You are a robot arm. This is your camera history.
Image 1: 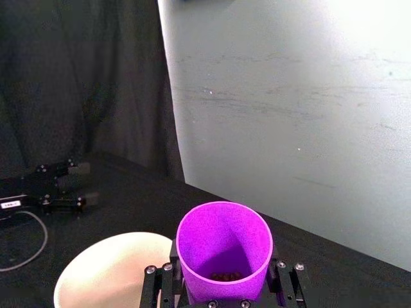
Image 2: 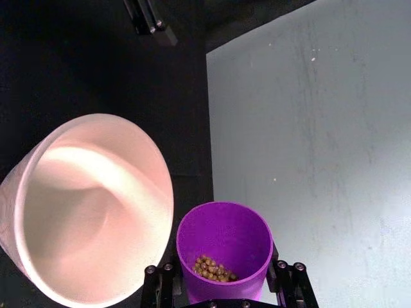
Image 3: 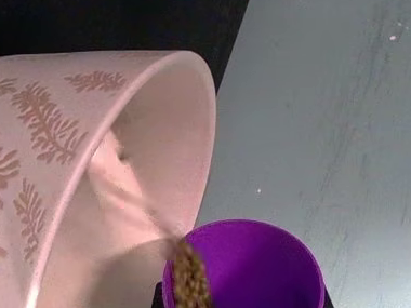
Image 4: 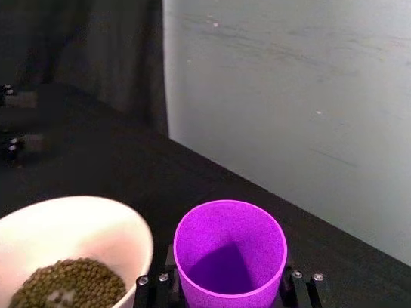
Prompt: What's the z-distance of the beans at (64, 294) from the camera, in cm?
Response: approximately 26.0 cm

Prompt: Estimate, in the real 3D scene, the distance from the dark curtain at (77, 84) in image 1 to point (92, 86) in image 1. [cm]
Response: approximately 4.5 cm

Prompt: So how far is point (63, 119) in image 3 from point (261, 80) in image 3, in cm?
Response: approximately 67.3 cm

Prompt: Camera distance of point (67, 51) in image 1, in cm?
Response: approximately 76.0 cm

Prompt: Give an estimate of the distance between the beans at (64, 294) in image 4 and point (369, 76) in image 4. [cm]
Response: approximately 59.7 cm

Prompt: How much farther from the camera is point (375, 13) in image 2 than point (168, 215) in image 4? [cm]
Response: 25.1 cm

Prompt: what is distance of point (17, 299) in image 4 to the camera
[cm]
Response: approximately 24.4 cm

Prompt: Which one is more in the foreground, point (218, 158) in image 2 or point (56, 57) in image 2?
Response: point (56, 57) in image 2

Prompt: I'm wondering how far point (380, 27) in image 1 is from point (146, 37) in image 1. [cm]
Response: approximately 66.2 cm

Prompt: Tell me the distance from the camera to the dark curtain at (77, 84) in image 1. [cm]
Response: approximately 80.2 cm

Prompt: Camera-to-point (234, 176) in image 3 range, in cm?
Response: approximately 74.6 cm

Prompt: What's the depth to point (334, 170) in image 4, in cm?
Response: approximately 67.0 cm

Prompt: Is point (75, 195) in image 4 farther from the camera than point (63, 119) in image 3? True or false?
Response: true

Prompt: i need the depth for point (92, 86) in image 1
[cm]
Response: approximately 83.1 cm

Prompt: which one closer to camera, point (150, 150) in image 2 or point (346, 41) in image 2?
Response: point (150, 150) in image 2

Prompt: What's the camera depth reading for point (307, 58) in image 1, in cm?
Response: approximately 63.0 cm

